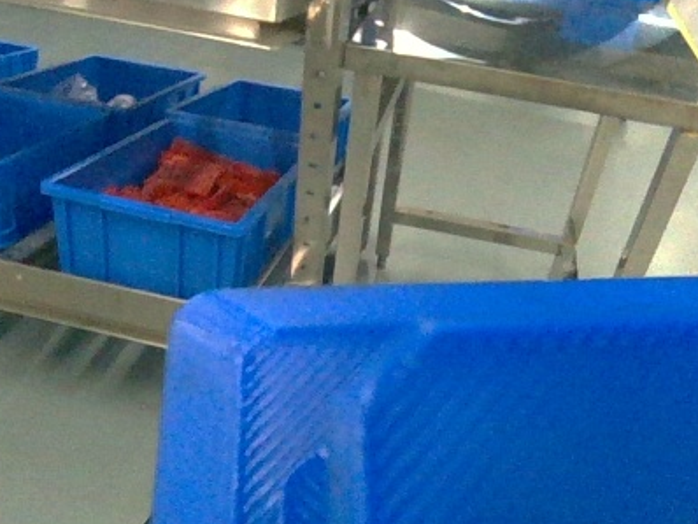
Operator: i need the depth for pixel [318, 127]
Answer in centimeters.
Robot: Roughly 109 cm.
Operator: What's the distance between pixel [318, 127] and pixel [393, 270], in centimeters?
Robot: Roughly 93 cm.
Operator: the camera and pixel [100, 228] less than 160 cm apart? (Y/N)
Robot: Y.
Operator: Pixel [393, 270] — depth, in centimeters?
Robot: Roughly 197 cm.
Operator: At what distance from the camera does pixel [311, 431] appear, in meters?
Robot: Roughly 0.09 m.
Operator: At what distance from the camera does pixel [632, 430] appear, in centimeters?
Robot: Roughly 7 cm.
